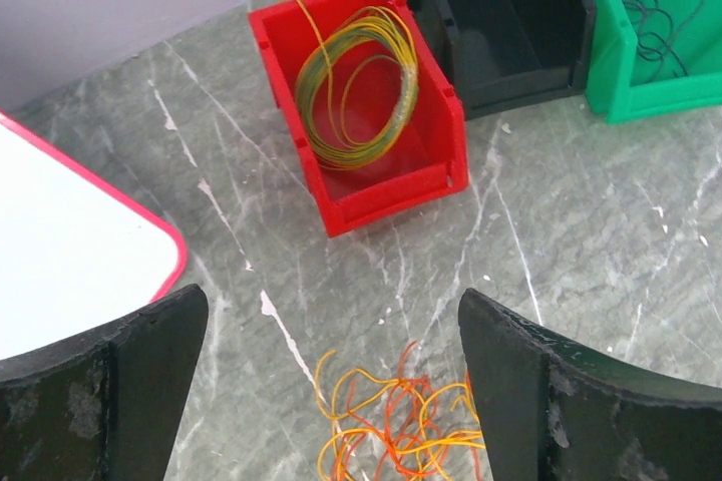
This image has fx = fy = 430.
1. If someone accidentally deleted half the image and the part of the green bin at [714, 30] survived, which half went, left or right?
left
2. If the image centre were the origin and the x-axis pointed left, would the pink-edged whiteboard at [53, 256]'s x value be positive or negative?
positive
